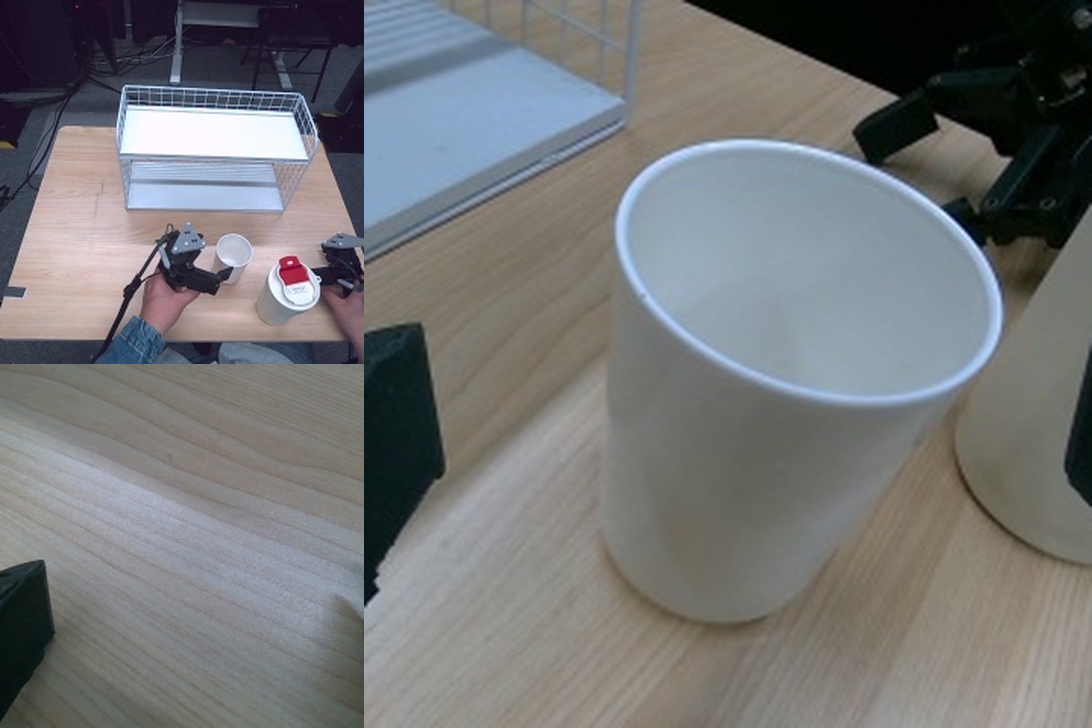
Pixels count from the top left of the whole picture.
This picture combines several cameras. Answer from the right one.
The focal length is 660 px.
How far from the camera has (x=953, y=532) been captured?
0.212m

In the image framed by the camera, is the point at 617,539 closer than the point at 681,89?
Yes

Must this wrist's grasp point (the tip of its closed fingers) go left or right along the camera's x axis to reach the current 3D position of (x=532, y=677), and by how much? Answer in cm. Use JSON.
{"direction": "left", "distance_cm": 5.5}

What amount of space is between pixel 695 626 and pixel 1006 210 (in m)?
0.200

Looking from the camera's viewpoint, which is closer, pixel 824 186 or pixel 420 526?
pixel 824 186

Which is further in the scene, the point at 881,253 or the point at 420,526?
the point at 420,526

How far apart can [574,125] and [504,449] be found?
0.169 m

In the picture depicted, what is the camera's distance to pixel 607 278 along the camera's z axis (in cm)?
26.0

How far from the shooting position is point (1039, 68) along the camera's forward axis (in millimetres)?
274

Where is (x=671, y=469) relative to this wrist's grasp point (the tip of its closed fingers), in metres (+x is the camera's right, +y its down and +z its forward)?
(-0.018, 0.014, 0.013)

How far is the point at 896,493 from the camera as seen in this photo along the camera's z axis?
0.220 metres

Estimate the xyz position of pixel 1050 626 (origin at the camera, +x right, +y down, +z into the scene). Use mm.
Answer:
(95, 78, 196)

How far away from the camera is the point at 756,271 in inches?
6.19

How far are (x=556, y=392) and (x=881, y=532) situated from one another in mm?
114

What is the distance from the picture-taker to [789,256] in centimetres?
15.5

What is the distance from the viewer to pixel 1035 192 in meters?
0.269

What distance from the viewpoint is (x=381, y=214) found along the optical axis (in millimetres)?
230

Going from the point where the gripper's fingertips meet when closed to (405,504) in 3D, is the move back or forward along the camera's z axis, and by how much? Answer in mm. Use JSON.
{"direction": "back", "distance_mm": 36}

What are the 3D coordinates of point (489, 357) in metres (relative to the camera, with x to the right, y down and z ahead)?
(-0.081, -0.003, 0.220)

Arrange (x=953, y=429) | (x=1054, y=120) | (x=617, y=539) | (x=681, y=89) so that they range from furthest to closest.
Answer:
(x=681, y=89) → (x=1054, y=120) → (x=953, y=429) → (x=617, y=539)

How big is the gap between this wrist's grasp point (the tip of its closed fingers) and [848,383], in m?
0.056

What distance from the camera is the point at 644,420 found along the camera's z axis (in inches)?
4.79

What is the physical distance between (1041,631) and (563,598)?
0.453 feet

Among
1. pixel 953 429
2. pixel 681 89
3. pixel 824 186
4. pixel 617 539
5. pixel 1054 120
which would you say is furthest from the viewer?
pixel 681 89

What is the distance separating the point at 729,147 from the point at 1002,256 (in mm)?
241

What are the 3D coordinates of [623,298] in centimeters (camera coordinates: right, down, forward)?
(-1.7, -1.1, 10.8)

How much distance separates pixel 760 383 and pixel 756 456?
19 millimetres
